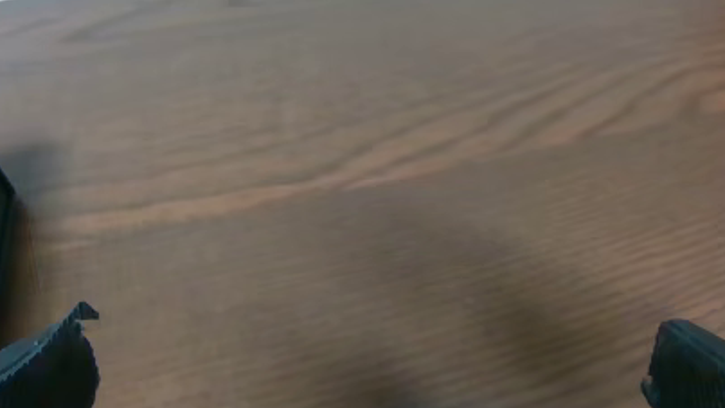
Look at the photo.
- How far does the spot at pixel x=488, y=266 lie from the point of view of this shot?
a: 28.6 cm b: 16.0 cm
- a
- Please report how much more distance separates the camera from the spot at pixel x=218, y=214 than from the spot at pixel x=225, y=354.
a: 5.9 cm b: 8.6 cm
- a
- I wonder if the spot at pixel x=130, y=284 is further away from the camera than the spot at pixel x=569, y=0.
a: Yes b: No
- b
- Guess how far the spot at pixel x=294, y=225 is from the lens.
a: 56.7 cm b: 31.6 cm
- b
